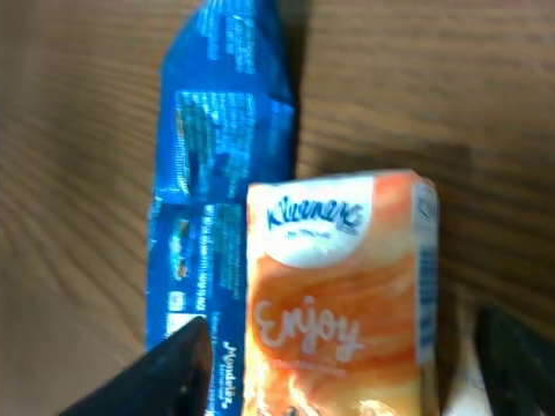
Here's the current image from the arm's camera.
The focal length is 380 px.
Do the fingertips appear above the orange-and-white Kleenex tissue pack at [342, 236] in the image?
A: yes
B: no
B
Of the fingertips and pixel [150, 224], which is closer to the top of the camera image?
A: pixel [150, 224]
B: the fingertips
A
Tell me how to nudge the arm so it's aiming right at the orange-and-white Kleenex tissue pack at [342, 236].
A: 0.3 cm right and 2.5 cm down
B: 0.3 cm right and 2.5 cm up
B
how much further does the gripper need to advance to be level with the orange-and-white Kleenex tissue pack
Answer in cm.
1.2 cm.
